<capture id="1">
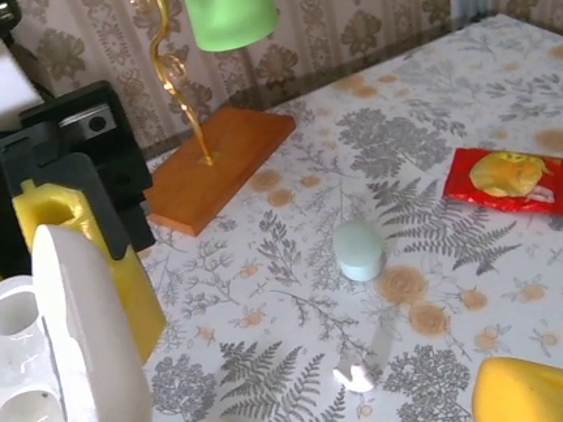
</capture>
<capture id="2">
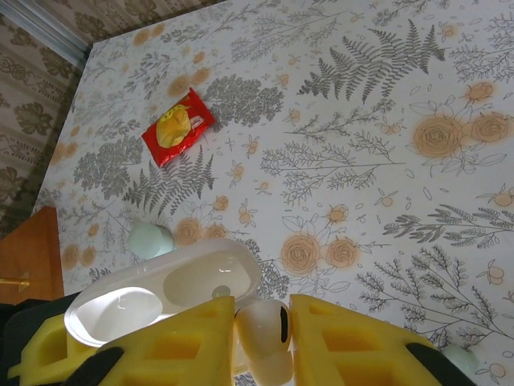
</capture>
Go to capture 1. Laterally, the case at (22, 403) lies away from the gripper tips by 5 cm left.
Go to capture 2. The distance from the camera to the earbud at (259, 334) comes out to 9 cm.
